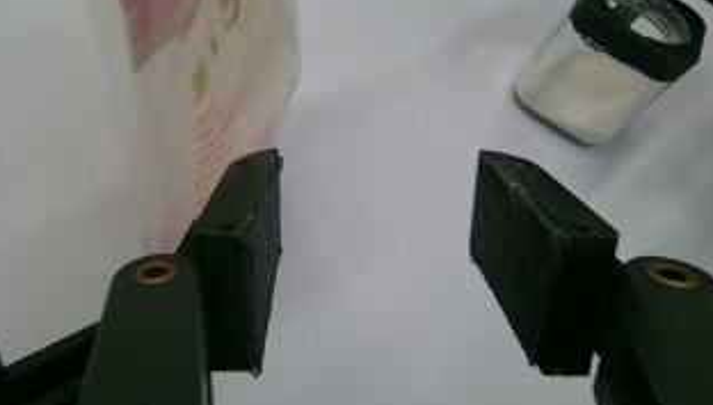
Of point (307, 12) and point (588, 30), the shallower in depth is point (588, 30).
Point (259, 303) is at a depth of 3.3 inches.
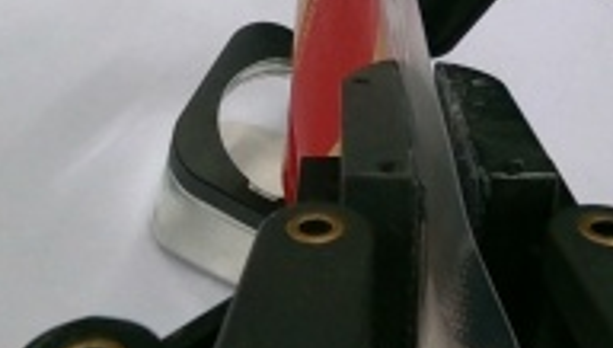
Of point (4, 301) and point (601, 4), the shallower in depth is point (4, 301).
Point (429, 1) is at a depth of 9.0 inches.
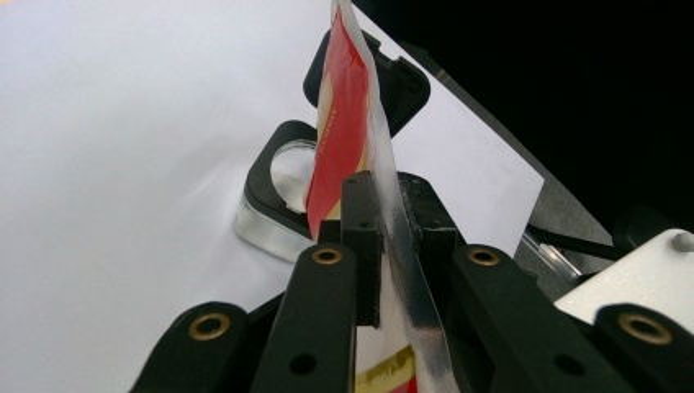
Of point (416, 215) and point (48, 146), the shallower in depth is point (416, 215).
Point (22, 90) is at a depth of 10.5 inches.
